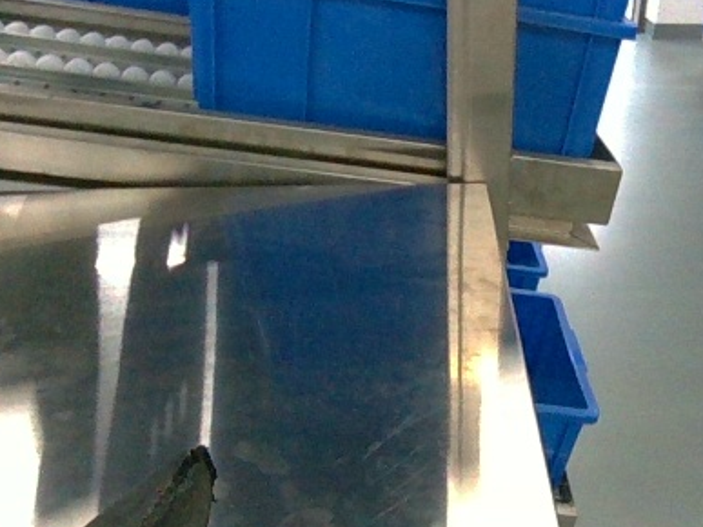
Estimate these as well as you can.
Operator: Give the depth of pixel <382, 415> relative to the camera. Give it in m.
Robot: About 0.426m.
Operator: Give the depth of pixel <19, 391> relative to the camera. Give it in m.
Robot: About 0.473m.
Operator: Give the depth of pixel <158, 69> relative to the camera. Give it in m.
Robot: About 1.060m.
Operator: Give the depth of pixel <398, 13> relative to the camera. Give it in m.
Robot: About 0.764m.
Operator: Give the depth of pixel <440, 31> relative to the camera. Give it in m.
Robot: About 0.765m.
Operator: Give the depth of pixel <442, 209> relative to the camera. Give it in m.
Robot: About 0.696m.
